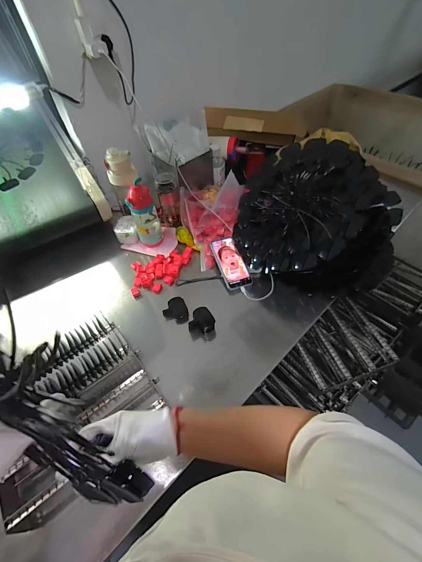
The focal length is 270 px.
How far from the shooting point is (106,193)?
1072 mm

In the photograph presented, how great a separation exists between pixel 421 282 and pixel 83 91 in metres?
1.45

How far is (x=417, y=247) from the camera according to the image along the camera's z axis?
1139 mm

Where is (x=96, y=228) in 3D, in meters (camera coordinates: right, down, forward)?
(-0.439, -0.201, 1.050)

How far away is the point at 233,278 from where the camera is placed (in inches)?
30.22

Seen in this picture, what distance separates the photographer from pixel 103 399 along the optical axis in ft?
1.82

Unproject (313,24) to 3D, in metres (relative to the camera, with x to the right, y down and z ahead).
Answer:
(0.682, -1.703, 1.817)

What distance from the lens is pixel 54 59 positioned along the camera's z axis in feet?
2.54

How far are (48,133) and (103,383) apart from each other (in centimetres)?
90.0

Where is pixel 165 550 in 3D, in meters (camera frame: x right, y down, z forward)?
(-0.040, 0.239, 0.244)

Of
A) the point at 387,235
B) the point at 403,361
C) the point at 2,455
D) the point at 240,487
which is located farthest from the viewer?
the point at 403,361

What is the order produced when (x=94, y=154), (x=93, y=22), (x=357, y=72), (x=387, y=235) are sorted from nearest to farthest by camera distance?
1. (x=387, y=235)
2. (x=93, y=22)
3. (x=94, y=154)
4. (x=357, y=72)

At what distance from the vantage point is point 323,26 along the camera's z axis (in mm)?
1821

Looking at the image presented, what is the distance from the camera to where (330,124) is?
165.8cm

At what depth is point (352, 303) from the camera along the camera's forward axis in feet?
2.85

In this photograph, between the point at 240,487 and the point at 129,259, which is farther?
the point at 129,259

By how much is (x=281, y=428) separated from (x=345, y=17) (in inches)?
97.24

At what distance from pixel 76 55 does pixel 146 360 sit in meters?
1.13

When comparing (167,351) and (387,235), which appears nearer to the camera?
(387,235)

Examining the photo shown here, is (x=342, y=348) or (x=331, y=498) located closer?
(x=331, y=498)

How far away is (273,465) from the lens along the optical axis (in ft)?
1.14

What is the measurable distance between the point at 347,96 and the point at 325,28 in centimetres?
72.3

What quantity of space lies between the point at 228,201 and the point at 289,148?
0.767ft
